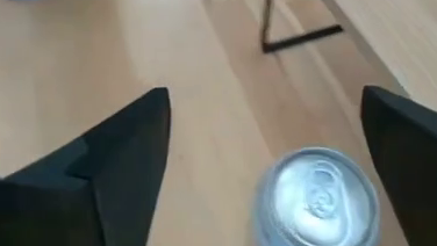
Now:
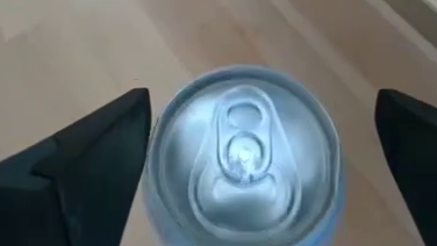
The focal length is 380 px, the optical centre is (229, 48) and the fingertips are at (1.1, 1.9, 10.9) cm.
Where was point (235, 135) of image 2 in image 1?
[316, 188]
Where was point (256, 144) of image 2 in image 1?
[328, 196]
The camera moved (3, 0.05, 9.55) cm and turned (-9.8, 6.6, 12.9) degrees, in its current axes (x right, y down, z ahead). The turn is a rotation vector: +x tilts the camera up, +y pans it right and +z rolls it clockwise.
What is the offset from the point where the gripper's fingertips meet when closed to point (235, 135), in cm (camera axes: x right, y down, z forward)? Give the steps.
In image 1: (316, 188)
Lens distortion: small
Without the rotation = (316, 188) rotated by (9.8, -6.6, -12.9) degrees = (289, 100)
Shift in x = 289 − 235 = 54 px
Pixels from centre = 289 − 229 = 60 px
Depth = (focal length × move right − pixels from centre × move ahead) / shift = (380 × 3 − 60 × 9.55) / 54 = (1140 − 573) / 54 = 567 / 54 = 10.5 cm
Right of the camera = (x − centre x) × depth / focal length = (235 − 229) × 10.5 / 380 = 0.2 cm
Down from the camera = (y − centre y) × depth / focal length = (135 − 48) × 10.5 / 380 = 2.4 cm
Offset = (right, down, depth) − fingertips = (0.2, 2.4, 10.5) − (1.1, 1.9, 10.9) = (-0.9, 0.5, -0.4) cm
Between the fingers? yes
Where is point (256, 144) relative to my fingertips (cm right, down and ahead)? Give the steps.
In image 1: (328, 196)
Lens distortion: small
Without the rotation = (328, 196) rotated by (9.8, -6.6, -12.9) degrees = (301, 104)
Shift in x = 301 − 256 = 45 px
Pixels from centre = 301 − 229 = 72 px
Depth = (focal length × move right − pixels from centre × move ahead) / shift = (380 × 3 − 72 × 9.55) / 45 = (1140 − 687.6) / 45 = 452.4 / 45 = 10.1 cm
Right of the camera = (x − centre x) × depth / focal length = (256 − 229) × 10.1 / 380 = 0.7 cm
Down from the camera = (y − centre y) × depth / focal length = (144 − 48) × 10.1 / 380 = 2.6 cm
Offset = (right, down, depth) − fingertips = (0.7, 2.6, 10.1) − (1.1, 1.9, 10.9) = (-0.4, 0.7, -0.8) cm
Between the fingers? yes
